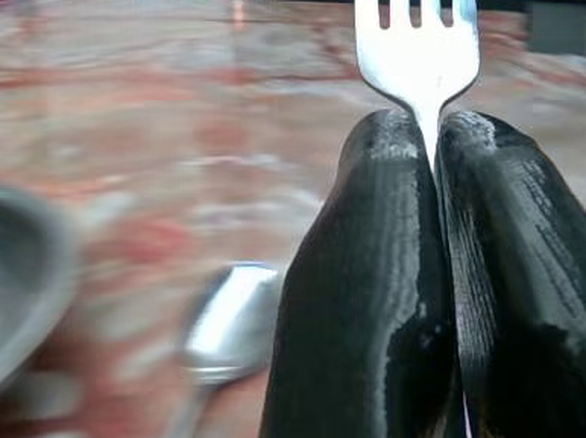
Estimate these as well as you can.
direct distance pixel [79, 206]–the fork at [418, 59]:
280 mm.
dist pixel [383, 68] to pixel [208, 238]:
217 mm.
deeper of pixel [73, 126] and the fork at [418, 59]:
Pixel [73, 126].
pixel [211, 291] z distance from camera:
238 mm.
